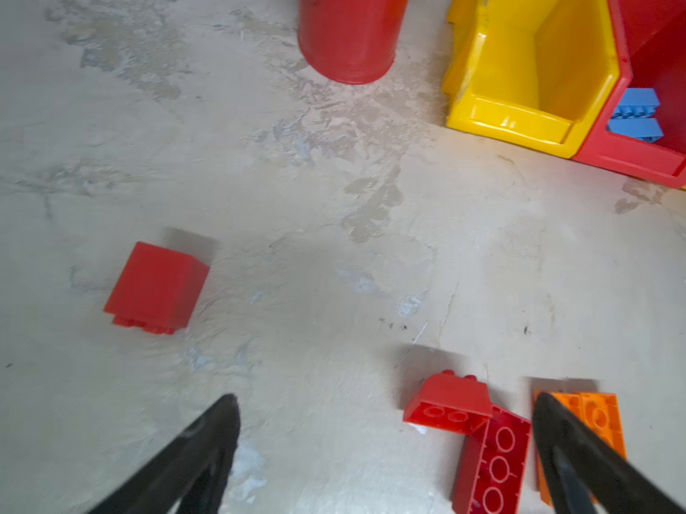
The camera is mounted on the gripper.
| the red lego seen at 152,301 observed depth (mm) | 168 |
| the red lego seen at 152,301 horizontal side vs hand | left |
